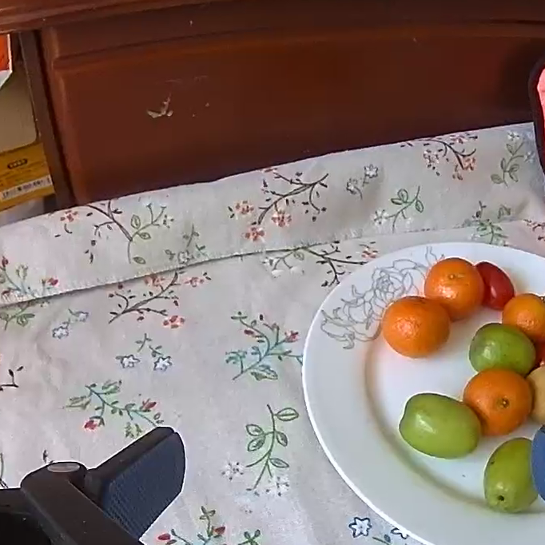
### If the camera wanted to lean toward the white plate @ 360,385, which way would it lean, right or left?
Right

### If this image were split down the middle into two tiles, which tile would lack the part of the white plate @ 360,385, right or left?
Left

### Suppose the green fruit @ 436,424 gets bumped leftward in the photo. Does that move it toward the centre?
Yes

